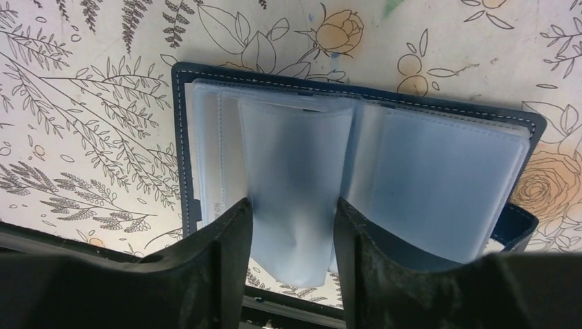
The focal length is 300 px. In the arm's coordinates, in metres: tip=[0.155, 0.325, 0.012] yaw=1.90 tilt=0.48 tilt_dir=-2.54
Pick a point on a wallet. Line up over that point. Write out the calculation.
Wallet: at (296, 143)
Where the gripper would land: (292, 204)
Gap right in the image: about 0.004 m
Gap up in the image: about 0.038 m
Image right, in the arm's axes = (cos(yaw), sin(yaw)) = (cos(1.90), sin(1.90)) = (-0.323, 0.946)
Image up, in the arm's axes = (-sin(yaw), cos(yaw)) = (-0.946, -0.323)
Move = gap right * image right + gap up * image up = 0.004 * (-0.323, 0.946) + 0.038 * (-0.946, -0.323) = (-0.037, -0.008) m
Target = tip + move = (0.155, 0.325) + (-0.037, -0.008) = (0.118, 0.317) m
Length of the move = sqrt((-0.037)^2 + (-0.008)^2) = 0.038 m
Lined up before moving (within 0.02 m)? 0.038 >= 0.02, so no
